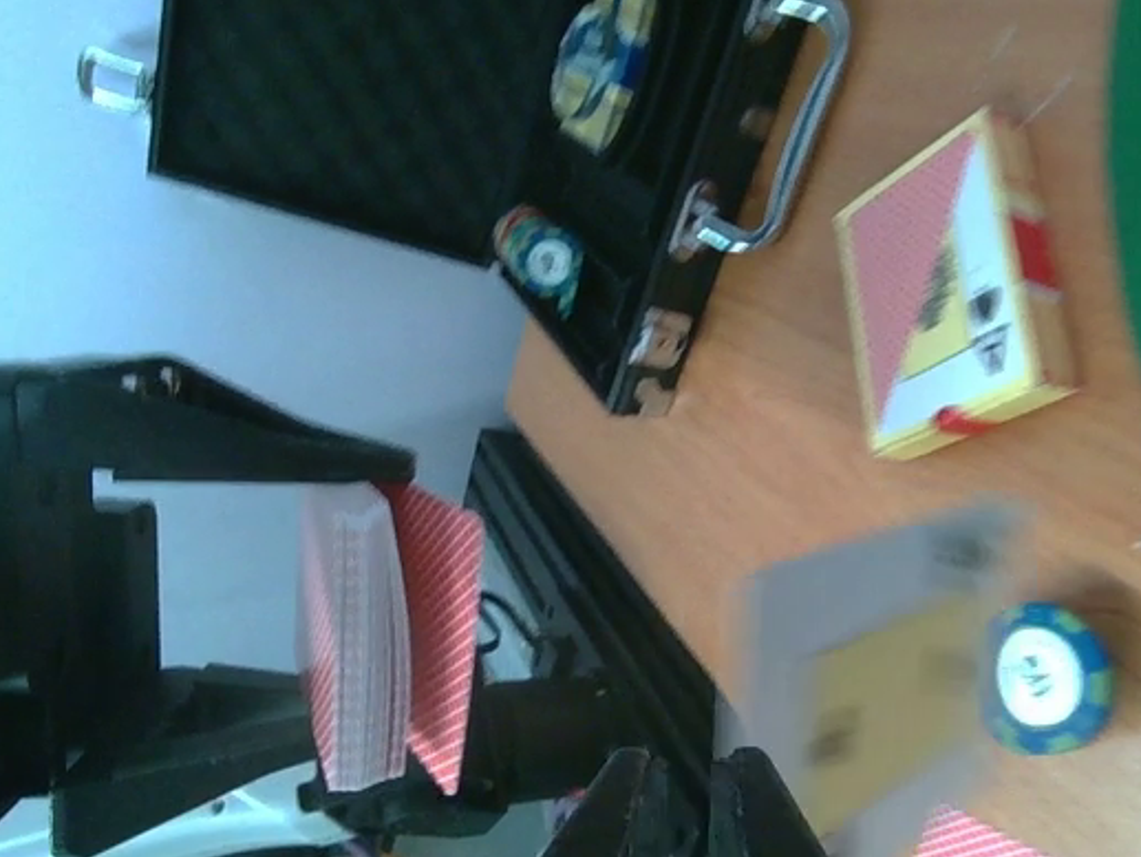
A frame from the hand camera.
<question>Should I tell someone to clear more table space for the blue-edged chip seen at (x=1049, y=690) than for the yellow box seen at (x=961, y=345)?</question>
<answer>No</answer>
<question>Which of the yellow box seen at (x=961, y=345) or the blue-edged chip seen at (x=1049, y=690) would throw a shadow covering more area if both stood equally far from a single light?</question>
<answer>The yellow box</answer>
